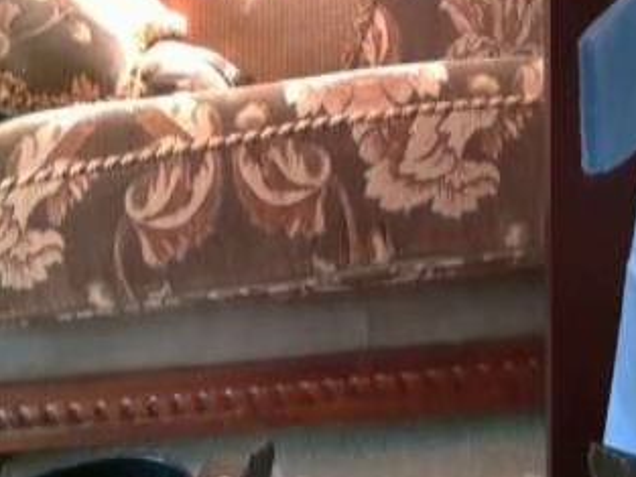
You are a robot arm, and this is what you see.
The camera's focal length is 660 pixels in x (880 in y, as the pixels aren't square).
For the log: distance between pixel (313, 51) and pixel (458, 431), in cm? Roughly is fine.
87 centimeters or so.

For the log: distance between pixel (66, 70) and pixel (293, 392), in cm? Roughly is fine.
54 centimeters or so.

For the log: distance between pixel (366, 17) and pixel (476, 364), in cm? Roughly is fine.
73 centimeters or so.

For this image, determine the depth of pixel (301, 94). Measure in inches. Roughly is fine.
Its depth is about 37 inches.

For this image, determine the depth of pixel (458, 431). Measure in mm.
1093 millimeters or so.

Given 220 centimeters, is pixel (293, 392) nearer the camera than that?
Yes.

